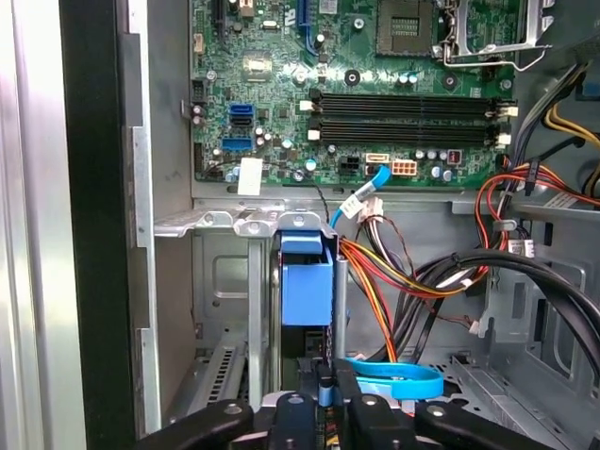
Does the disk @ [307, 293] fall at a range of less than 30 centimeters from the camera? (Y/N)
Y.
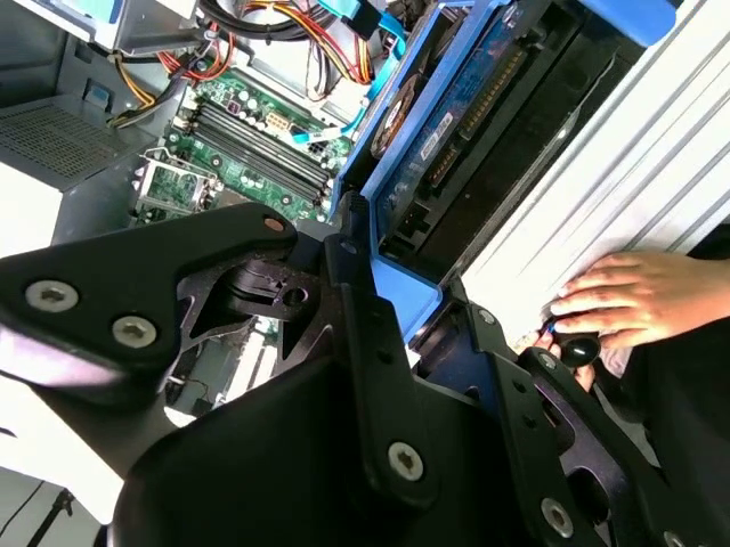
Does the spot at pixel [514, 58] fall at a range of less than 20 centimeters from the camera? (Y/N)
Y.
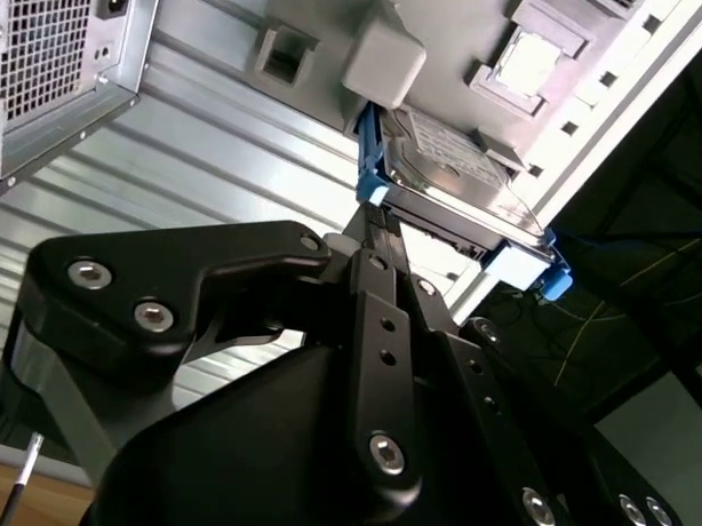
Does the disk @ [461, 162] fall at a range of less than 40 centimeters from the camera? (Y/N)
Y.
